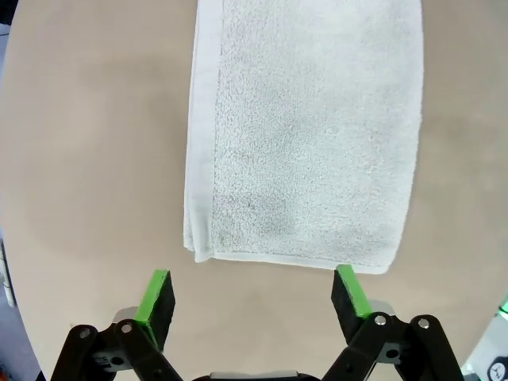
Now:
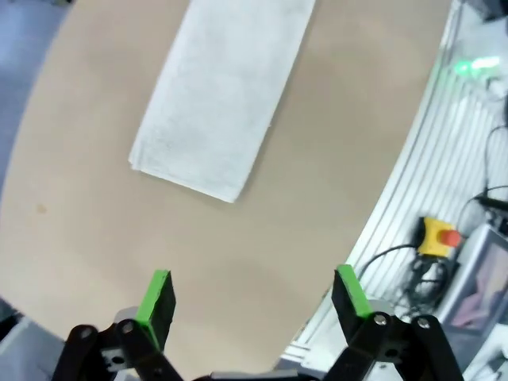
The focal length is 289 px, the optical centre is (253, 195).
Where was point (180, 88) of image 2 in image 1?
[237, 88]
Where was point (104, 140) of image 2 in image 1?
[127, 222]
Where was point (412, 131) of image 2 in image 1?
out of view
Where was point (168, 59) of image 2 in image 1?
[194, 39]
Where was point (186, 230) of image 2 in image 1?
[312, 321]
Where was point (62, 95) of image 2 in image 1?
[34, 165]
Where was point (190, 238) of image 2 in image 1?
[319, 329]
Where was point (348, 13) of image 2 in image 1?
out of view
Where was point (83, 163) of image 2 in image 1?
[108, 264]
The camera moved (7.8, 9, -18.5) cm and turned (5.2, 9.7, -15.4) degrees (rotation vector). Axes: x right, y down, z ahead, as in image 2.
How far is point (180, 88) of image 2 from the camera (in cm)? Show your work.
Same point in image 1: (237, 88)
Lens distortion: too large to triangulate
Depth ≈ 38.1 cm
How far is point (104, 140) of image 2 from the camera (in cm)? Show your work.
Same point in image 1: (127, 222)
Lens distortion: too large to triangulate
Depth ≈ 38.6 cm
